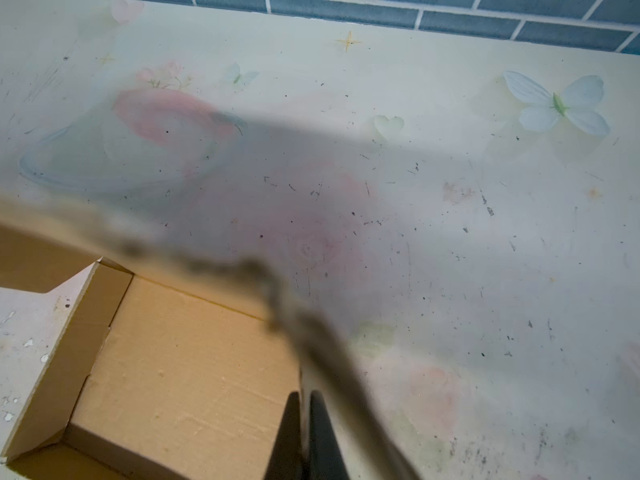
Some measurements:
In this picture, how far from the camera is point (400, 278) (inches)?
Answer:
10 in
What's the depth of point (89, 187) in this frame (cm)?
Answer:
29 cm
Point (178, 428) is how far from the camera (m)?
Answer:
0.21 m
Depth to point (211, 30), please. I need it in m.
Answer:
0.38 m
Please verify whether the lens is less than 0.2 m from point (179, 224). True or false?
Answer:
false
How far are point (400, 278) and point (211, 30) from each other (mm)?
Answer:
407 mm
